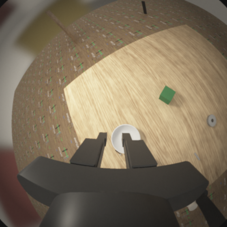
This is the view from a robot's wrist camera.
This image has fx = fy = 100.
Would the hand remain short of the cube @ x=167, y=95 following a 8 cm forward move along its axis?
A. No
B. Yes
B.

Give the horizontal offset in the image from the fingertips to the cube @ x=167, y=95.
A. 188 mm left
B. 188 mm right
B.

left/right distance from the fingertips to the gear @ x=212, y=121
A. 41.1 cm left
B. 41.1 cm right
B.

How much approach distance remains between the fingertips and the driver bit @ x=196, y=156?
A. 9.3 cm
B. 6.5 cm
A.

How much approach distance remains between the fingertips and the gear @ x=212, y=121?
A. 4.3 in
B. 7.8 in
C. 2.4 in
A.

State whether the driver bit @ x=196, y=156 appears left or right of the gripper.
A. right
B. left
A.

